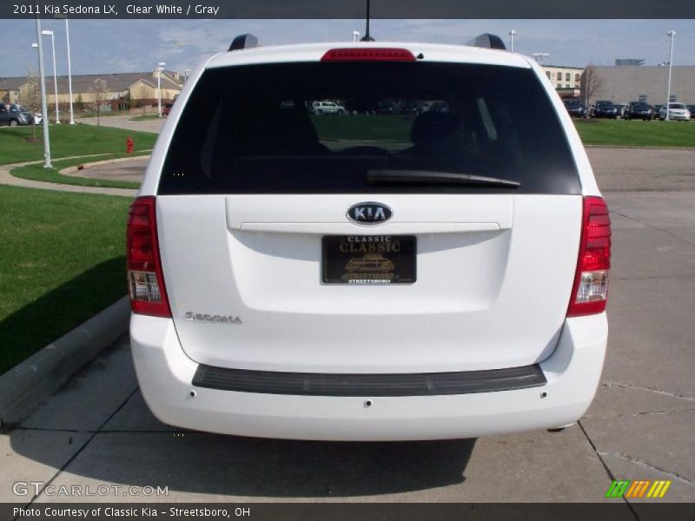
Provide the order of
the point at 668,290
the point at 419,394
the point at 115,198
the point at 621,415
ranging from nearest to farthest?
the point at 419,394
the point at 621,415
the point at 668,290
the point at 115,198

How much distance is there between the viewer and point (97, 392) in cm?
511

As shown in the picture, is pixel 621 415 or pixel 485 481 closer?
pixel 485 481

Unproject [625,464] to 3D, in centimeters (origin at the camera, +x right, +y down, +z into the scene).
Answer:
(137, 101, 417)

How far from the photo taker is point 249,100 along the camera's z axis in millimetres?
3752

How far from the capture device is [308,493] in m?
3.89

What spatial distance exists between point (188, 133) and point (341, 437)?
1.42 m

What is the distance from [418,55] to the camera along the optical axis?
3.63 metres

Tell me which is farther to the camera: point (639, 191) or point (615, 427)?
point (639, 191)

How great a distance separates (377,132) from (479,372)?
1901 millimetres

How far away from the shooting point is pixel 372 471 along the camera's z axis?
413cm

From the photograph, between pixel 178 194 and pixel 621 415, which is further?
pixel 621 415

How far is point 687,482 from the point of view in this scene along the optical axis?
3.98 m

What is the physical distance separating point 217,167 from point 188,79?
0.54 m

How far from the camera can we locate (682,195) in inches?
639

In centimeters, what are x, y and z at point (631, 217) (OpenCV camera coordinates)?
(424, -64, 1268)

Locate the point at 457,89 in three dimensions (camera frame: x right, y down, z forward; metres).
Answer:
(0.47, -0.74, 3.66)

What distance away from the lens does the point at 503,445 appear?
4422mm

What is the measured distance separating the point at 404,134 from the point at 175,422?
1.85m

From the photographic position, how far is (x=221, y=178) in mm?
3428

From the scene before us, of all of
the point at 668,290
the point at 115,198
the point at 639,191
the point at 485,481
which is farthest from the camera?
the point at 639,191

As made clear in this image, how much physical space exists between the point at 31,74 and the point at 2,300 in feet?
184

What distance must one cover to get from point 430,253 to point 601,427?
1.91 meters
